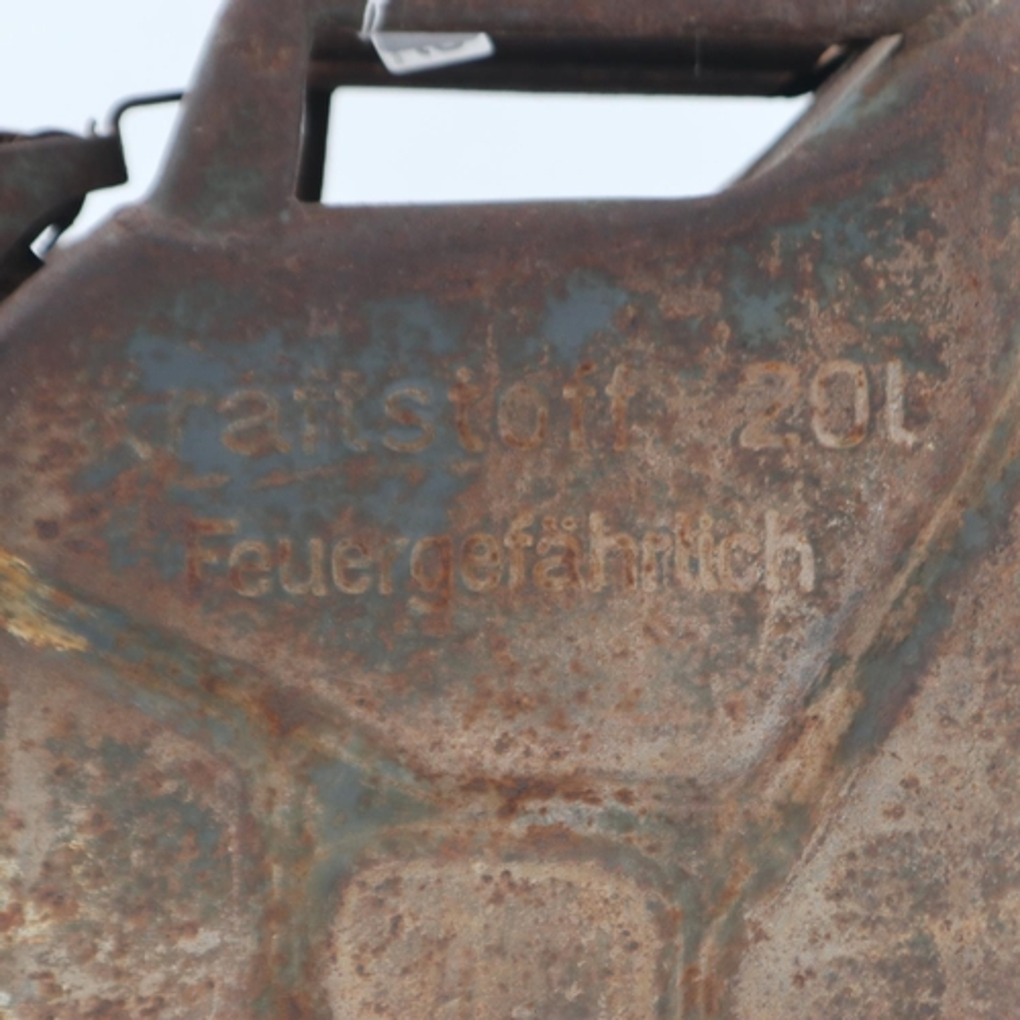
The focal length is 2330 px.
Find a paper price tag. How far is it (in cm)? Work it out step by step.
Pixel: (429, 49)
Endpoints: (376, 52), (494, 47)
Apparent size = sqrt((494 - 376)^2 + (52 - 47)^2) = 118 px
Physical size ≈ 2.8 cm
Depth = focal length * physical size / apparent size = 2330 * 2.8 / 118 = 55.3 cm
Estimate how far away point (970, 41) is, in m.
0.559
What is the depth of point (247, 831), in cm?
55.0
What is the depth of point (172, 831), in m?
0.548
